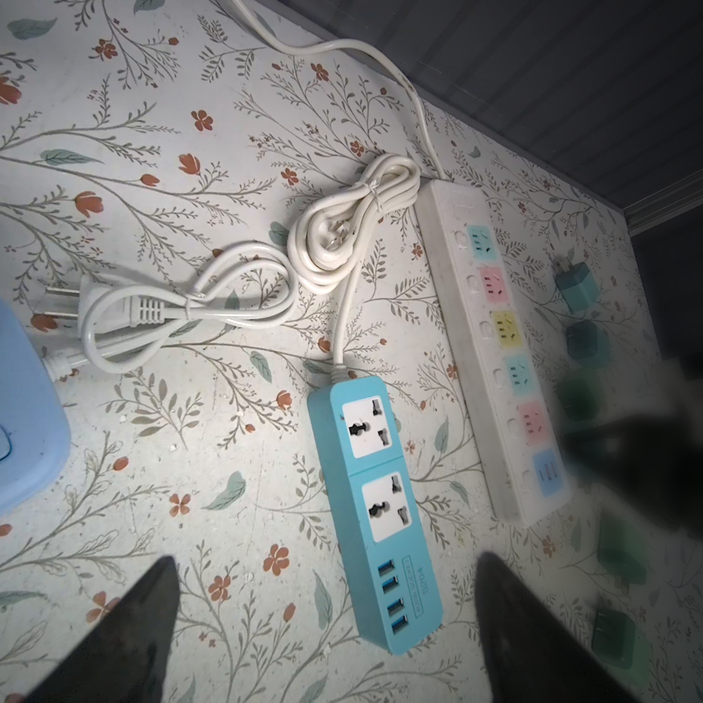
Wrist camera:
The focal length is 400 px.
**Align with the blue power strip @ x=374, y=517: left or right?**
right

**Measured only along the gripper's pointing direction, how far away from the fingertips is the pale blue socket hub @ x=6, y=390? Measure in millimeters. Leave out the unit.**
89

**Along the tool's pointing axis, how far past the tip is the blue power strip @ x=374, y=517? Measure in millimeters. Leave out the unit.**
120

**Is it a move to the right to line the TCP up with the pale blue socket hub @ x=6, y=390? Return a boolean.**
false

